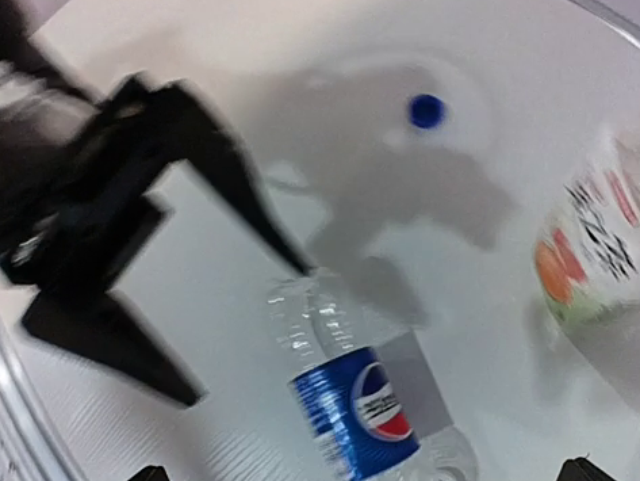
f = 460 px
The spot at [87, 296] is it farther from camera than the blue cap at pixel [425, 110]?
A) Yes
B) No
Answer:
B
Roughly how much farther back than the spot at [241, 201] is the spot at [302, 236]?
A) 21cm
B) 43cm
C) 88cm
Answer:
A
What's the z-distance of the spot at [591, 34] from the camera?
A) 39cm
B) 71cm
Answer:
A
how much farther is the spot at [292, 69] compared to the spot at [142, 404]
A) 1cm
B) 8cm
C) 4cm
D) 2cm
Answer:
B
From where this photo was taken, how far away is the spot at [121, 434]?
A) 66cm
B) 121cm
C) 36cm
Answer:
C
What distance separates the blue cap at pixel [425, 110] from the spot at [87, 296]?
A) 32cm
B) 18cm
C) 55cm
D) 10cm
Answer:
A
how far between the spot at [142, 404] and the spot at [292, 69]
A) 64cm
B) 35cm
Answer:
B
